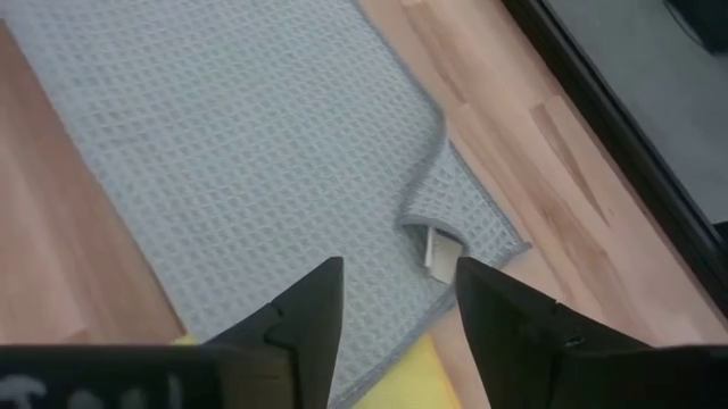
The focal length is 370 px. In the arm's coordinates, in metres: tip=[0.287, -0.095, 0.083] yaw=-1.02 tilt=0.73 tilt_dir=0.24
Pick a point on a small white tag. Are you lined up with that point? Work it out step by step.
Small white tag: at (444, 253)
Going straight down, the gripper lands at: (336, 296)
Error right in the image ≈ 0.066 m
Error up in the image ≈ 0.027 m
Image right, in the arm's axes = (cos(yaw), sin(yaw)) = (cos(-1.02), sin(-1.02)) = (0.523, -0.852)
Image up, in the arm's axes = (-sin(yaw), cos(yaw)) = (0.852, 0.523)
Move = error right × image right + error up × image up = 0.066 × (0.523, -0.852) + 0.027 × (0.852, 0.523) = (0.058, -0.042) m
Goal = tip + move = (0.287, -0.095) + (0.058, -0.042) = (0.345, -0.137) m
Length of the move = √(0.058² + (-0.042)²) = 0.072 m
Lined up (within 0.02 m)? 0.072 ≥ 0.02, so no
